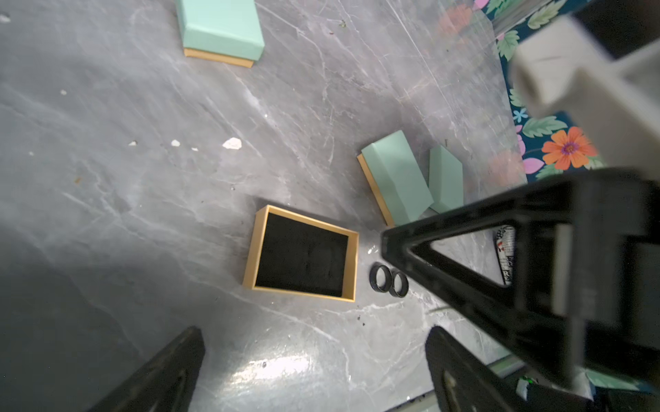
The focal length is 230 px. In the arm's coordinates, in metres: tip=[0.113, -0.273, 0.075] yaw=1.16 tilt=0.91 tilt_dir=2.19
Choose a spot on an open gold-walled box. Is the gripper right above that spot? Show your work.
Open gold-walled box: pixel (301, 254)
Spot straight below the gripper: (259, 315)
Gap right in the picture ~ 0.023 m
Gap up in the picture ~ 0.036 m
Picture right, in the arm's axes = (cos(yaw), sin(yaw)) = (cos(1.16), sin(1.16)) = (0.399, 0.917)
Picture up, in the arm's axes = (-sin(yaw), cos(yaw)) = (-0.917, 0.399)
Move = gap right * picture right + gap up * picture up = 0.023 * (0.399, 0.917) + 0.036 * (-0.917, 0.399) = (-0.024, 0.035) m
Target = tip + move = (0.113, -0.273) + (-0.024, 0.035) = (0.089, -0.238) m
Distance to move = sqrt((-0.024)**2 + 0.035**2) = 0.042 m
Lined up (within 0.02 m)? 0.042 >= 0.02, so no
